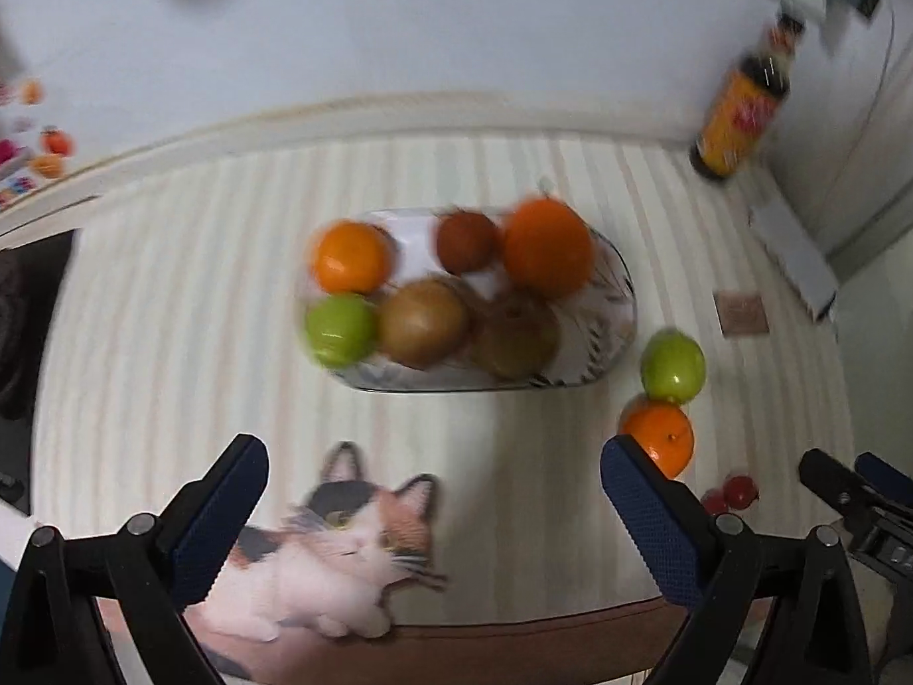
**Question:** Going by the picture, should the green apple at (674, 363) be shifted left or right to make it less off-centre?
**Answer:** left

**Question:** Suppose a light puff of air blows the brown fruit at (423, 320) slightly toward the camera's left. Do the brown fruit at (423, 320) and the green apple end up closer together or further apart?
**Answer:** further apart

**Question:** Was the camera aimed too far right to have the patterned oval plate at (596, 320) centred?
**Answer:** no

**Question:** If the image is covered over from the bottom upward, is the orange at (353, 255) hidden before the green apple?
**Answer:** no

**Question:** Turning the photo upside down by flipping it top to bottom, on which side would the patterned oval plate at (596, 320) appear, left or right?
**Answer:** right

